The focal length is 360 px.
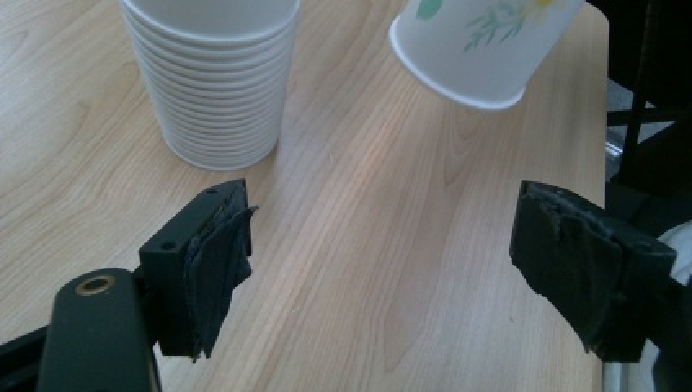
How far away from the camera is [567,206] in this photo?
7.2 cm

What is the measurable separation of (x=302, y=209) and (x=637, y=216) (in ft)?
0.923

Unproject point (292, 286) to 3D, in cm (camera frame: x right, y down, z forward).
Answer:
(-2.9, 4.9, 19.1)

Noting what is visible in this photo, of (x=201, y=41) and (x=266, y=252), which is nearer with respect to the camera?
(x=201, y=41)

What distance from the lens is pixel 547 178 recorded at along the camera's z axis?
0.911ft

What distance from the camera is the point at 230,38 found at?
0.435 feet

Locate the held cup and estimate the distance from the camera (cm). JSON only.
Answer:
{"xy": [480, 41], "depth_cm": 13.4}

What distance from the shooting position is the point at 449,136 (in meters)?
0.271

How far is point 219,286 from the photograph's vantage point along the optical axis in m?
0.081

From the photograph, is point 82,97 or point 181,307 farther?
point 82,97

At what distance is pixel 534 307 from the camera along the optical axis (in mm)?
223

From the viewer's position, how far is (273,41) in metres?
0.147

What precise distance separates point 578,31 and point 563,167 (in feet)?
0.690

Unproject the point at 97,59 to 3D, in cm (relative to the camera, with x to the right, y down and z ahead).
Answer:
(-15.8, -8.7, 22.3)

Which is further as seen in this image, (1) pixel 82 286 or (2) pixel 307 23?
(2) pixel 307 23

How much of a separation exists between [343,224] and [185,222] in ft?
0.471

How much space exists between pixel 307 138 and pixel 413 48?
0.105 meters

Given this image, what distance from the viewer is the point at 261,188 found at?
21.2 cm
